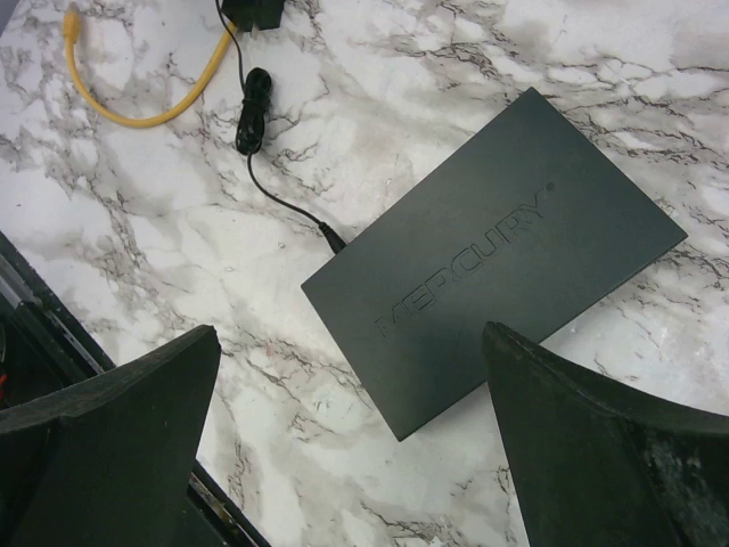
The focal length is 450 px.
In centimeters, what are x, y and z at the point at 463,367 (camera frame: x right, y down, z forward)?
(4.5, 4.3, 21.1)

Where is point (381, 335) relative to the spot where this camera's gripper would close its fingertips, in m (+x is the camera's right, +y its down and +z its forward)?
(0.013, 0.011, 0.080)

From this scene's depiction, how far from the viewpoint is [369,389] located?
227 millimetres

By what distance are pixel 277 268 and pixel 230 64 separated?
0.537 ft

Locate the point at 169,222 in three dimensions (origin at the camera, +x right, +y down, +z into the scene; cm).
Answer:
(-14.8, -4.0, 33.2)

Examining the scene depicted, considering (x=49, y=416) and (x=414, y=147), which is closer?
(x=49, y=416)

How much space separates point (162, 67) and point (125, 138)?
65mm

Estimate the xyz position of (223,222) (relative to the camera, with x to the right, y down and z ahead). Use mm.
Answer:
(-100, -37, 312)

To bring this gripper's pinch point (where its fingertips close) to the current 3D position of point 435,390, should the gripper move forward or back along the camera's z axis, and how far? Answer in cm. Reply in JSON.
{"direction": "forward", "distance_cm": 6.5}

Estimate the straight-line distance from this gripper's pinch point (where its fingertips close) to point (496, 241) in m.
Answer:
0.100

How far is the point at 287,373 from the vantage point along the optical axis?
10.87 inches

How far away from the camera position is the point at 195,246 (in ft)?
1.048

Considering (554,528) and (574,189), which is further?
(574,189)

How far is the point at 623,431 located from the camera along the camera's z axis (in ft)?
0.221

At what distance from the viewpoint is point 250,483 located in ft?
0.905

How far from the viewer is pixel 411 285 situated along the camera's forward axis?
226 millimetres

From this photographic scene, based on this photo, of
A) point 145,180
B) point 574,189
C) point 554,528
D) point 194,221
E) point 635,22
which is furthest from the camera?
point 145,180

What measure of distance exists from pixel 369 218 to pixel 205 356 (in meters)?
0.155

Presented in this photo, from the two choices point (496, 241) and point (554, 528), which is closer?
point (554, 528)

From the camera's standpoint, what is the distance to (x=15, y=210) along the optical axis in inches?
16.15

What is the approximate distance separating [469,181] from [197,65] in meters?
0.249

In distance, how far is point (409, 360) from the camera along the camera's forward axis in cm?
22.1

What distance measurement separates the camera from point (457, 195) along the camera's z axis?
0.223 meters

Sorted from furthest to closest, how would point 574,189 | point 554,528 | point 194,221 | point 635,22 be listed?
1. point 194,221
2. point 635,22
3. point 574,189
4. point 554,528

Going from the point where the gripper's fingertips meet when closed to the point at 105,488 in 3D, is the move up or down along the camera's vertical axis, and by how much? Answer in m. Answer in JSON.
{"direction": "down", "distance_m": 0.021}

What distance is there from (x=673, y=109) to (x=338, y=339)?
20.1 centimetres

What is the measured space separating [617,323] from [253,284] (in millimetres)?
212
